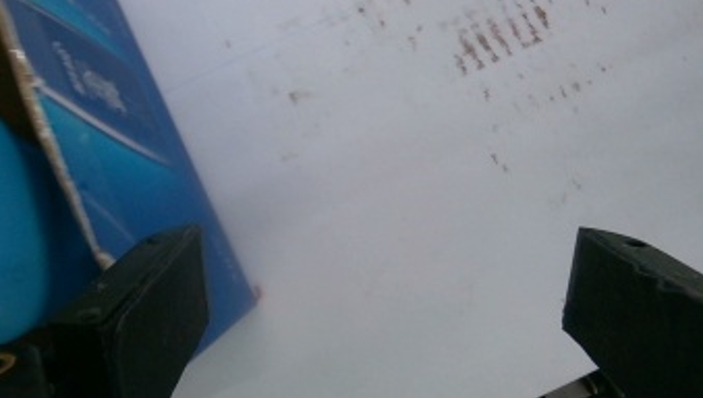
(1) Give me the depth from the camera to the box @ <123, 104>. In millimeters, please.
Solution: 217 mm
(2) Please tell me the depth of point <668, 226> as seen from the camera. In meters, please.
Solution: 0.314 m
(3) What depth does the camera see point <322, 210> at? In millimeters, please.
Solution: 305 mm
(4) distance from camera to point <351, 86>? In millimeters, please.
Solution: 310 mm
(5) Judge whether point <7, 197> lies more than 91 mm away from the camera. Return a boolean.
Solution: True
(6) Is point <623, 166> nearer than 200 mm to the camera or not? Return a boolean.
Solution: False
